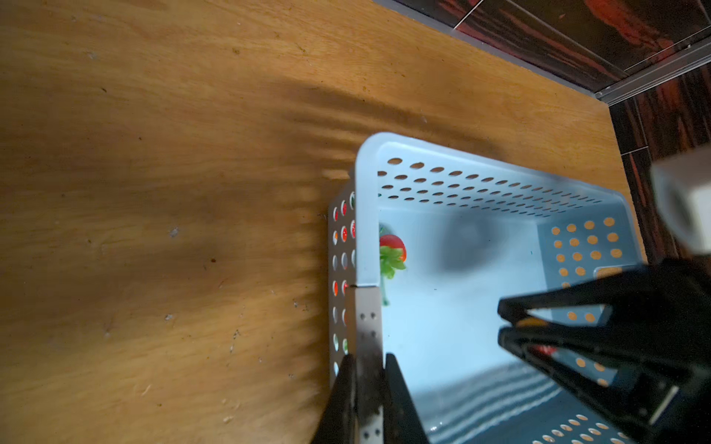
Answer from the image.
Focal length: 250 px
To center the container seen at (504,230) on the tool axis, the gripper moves 16.0 cm right and 4.3 cm down.
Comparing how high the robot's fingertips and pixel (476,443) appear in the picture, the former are higher.
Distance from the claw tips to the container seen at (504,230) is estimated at 24.4 cm.
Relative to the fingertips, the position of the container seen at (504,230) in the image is higher.
